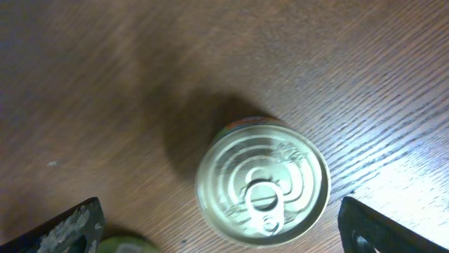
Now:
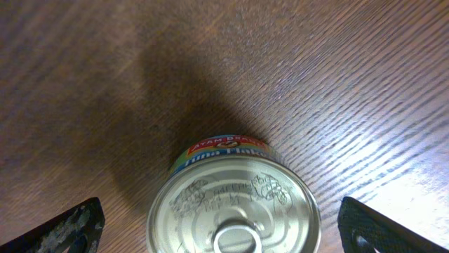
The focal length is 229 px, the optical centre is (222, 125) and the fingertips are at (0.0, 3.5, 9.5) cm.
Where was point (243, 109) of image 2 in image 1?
[270, 97]
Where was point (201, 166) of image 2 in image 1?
[239, 133]
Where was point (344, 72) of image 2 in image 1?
[351, 68]
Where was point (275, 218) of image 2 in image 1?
[294, 178]
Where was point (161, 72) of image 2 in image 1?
[208, 66]
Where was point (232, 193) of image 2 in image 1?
[262, 156]
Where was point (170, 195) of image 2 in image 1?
[216, 156]
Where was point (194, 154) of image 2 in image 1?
[232, 127]
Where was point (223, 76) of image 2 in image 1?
[255, 71]
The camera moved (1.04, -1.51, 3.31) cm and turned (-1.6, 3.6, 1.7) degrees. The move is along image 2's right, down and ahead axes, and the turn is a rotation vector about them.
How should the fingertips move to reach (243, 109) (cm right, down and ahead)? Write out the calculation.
In image 1: (270, 97)
Lens distortion: small
Without the rotation = (270, 97) rotated by (1.6, -3.6, -1.7) degrees = (254, 90)
Disparity in y = 90 - 109 = -19 px
Pixels from centre = 90 - 125 = -35 px
Depth = (focal length * move down - pixels from centre * move ahead) / disparity = (229 * (-1.51) - (-35) * 3.31) / (-19) = (-345.79 - (-115.85)) / (-19) = -229.94 / (-19) = 12.1 cm
Right of the camera = (x - centre x) * depth / focal length = (243 - 222) * 12.1 / 229 = 1.1 cm
Down from the camera = (y - centre y) * depth / focal length = (109 - 125) * 12.1 / 229 = -0.8 cm
From the fingertips = (right, down, depth) - fingertips = (1.1, -0.8, 12.1) - (0.0, 3.5, 9.5) = (1.1, -4.3, 2.6) cm
Would closing now pinch that exact spot? no
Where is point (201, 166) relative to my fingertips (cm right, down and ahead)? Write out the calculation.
In image 1: (239, 133)
Lens distortion: small
Without the rotation = (239, 133) rotated by (1.6, -3.6, -1.7) degrees = (225, 126)
Disparity in y = 126 - 166 = -40 px
Pixels from centre = 126 - 125 = 1 px
Depth = (focal length * move down - pixels from centre * move ahead) / disparity = (229 * (-1.51) - 1 * 3.31) / (-40) = (-345.79 - 3.31) / (-40) = -349.1 / (-40) = 8.7 cm
Right of the camera = (x - centre x) * depth / focal length = (201 - 222) * 8.7 / 229 = -0.8 cm
Down from the camera = (y - centre y) * depth / focal length = (166 - 125) * 8.7 / 229 = 1.6 cm
From the fingertips = (right, down, depth) - fingertips = (-0.8, 1.6, 8.7) - (0.0, 3.5, 9.5) = (-0.8, -1.9, -0.8) cm
Would closing now pinch that exact spot? no
